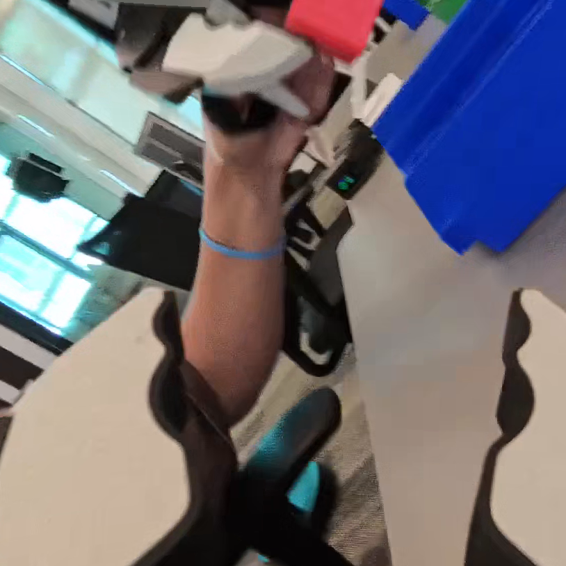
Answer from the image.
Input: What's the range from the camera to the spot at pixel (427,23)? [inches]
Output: 54.3 inches
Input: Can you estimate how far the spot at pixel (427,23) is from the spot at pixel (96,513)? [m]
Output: 1.508 metres
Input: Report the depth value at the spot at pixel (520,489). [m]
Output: 0.070 metres
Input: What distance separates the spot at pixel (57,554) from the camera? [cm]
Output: 6.8 centimetres
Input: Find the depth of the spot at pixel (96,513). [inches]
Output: 2.9 inches
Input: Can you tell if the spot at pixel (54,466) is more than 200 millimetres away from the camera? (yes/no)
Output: no
